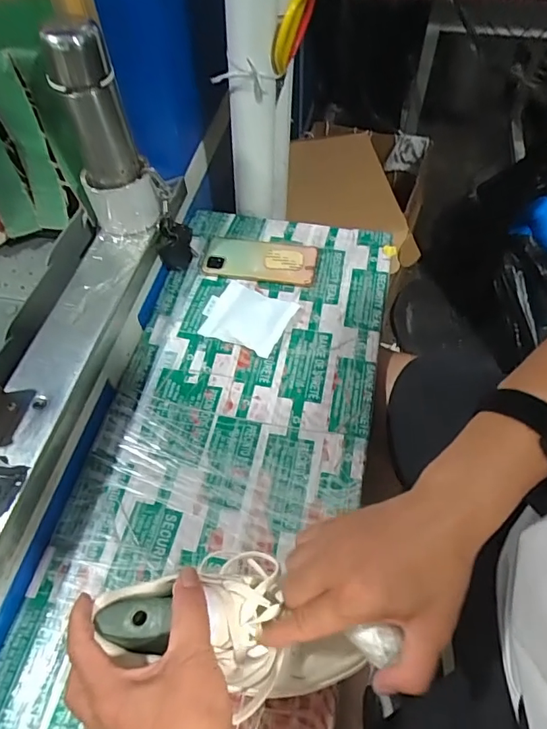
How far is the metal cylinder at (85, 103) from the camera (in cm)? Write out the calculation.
Opposite edges: (61, 19), (116, 188)
Actual size ≈ 20.6 cm
Apparent size = √((116 - 61)² + (188 - 19)²) = 178 px
Focal length ≈ 490 px
Depth = focal length × actual size / apparent size = 490 × 20.6 / 178 = 56.7 cm
